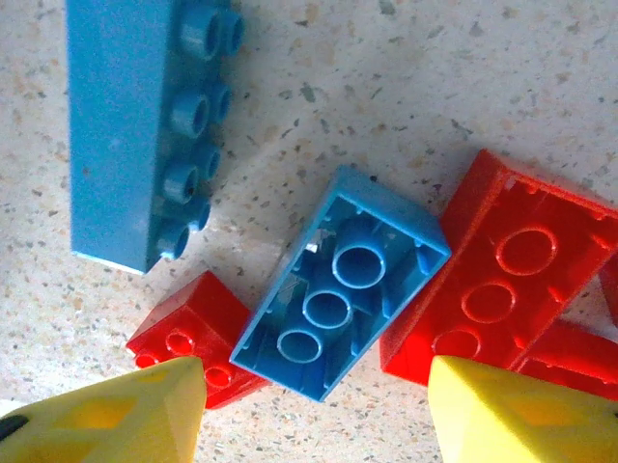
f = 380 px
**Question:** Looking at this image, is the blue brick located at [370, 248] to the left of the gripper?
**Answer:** No

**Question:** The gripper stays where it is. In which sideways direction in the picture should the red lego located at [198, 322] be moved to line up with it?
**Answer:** Right

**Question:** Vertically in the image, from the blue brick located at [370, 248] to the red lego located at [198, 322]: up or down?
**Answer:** Down

